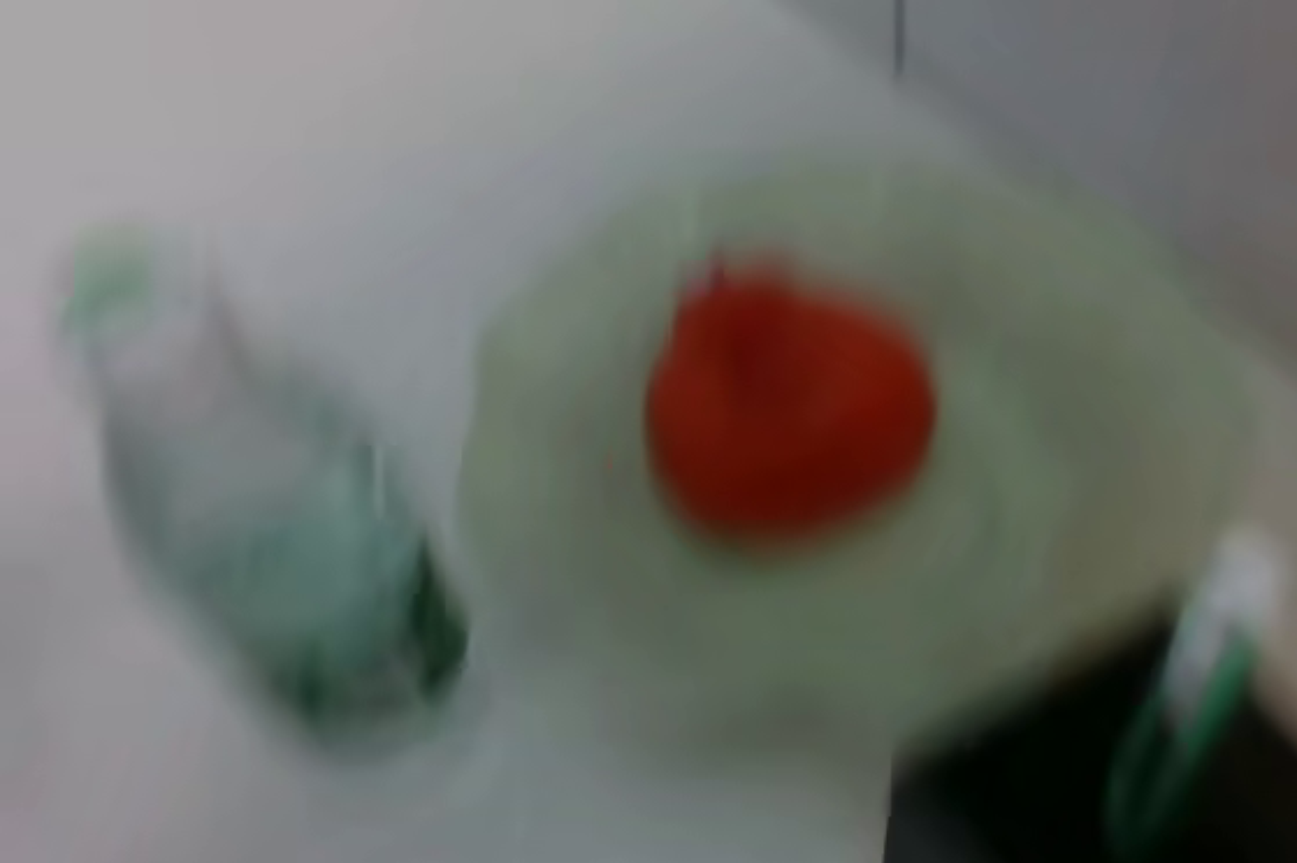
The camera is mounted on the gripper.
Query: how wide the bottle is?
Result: ~2.2in
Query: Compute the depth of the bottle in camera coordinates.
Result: ~11.4in
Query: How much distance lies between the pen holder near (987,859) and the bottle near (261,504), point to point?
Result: ~6.4in
